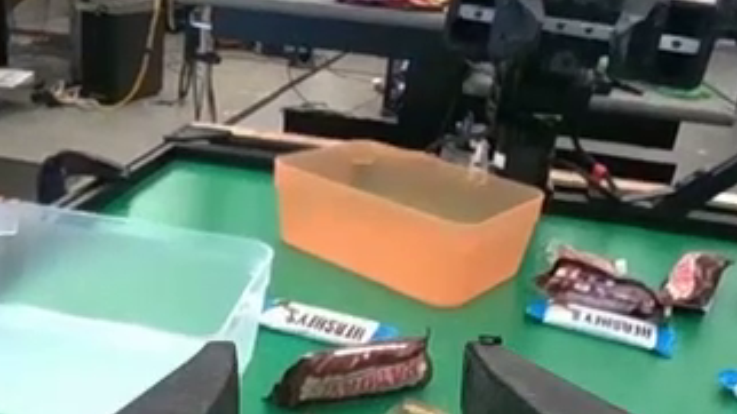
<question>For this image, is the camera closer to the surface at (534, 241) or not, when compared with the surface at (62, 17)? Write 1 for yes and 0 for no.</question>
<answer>1</answer>
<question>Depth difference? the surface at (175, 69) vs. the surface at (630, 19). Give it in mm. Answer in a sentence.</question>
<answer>The surface at (175, 69) is farther from the camera than the surface at (630, 19) by 4166 millimeters.</answer>
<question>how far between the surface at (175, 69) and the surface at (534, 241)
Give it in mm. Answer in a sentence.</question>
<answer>In the real scene, the surface at (175, 69) and the surface at (534, 241) are separated by 4373 millimeters, point to point.</answer>
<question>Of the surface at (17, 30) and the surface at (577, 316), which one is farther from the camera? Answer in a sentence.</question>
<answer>Depth comparison of the surface at (577, 316) and the surface at (17, 30): the farther is the surface at (17, 30).</answer>
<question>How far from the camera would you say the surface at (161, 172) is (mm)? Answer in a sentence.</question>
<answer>The surface at (161, 172) lies at roughly 729 millimeters from the camera.</answer>
